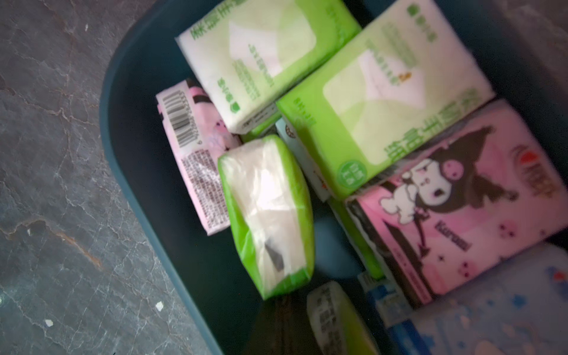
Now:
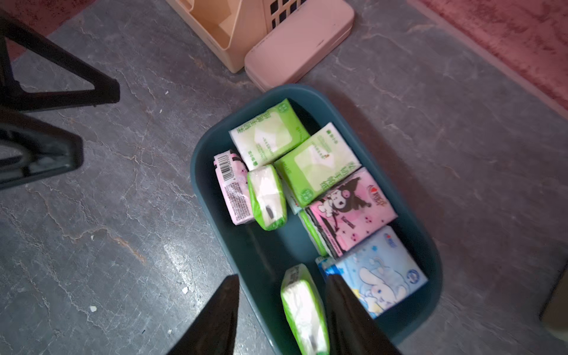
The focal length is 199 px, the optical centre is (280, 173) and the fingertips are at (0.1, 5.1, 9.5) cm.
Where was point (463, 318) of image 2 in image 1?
out of view
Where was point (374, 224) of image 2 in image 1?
[519, 241]
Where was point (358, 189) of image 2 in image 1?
[485, 157]
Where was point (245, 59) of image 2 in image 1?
out of view
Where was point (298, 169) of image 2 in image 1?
[332, 114]
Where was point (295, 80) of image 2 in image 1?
out of view
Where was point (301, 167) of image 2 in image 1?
[340, 110]
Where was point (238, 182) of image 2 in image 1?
[208, 149]
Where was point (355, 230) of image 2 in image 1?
[471, 253]
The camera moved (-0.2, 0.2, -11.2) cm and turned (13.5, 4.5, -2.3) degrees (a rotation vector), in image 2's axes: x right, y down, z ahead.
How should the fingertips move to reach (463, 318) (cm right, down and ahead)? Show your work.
Match in image 1: out of view, so can't triangulate
Depth ≈ 21.7 cm
Right of the camera ≈ 20.0 cm
Down from the camera ≈ 14.8 cm
From the fingertips = (right, down, depth) - fingertips = (20.0, 14.8, 21.7) - (0.1, 5.1, 9.5) = (19.9, 9.7, 12.2) cm
Between the fingers? no
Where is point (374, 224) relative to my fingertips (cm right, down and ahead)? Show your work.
Match in image 1: (519, 241)
Lens distortion: small
Without the rotation = (519, 241) rotated by (-13.5, -4.5, 2.3) degrees = (505, 300)
Shift in x = 505 - 374 = 131 px
Pixels from centre = 505 - 280 = 225 px
Depth = (focal length * move right - pixels from centre * move ahead) / shift = (199 * (-0.2) - 225 * (-11.2)) / 131 = (-39.8 - (-2520)) / 131 = 2480.2 / 131 = 18.9 cm
Right of the camera ≈ 8.9 cm
Down from the camera ≈ 4.5 cm
From the fingertips = (right, down, depth) - fingertips = (8.9, 4.5, 18.9) - (0.1, 5.1, 9.5) = (8.8, -0.6, 9.4) cm
Between the fingers? no
